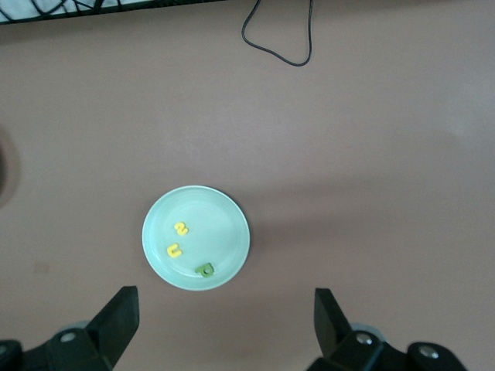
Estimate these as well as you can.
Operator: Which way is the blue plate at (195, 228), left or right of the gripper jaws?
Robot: Left
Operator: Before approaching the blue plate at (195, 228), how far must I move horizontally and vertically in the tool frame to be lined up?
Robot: 3.5 inches left / 2.6 inches down
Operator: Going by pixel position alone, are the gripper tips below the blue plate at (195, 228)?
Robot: Yes
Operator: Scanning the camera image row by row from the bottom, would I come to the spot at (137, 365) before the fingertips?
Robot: Yes
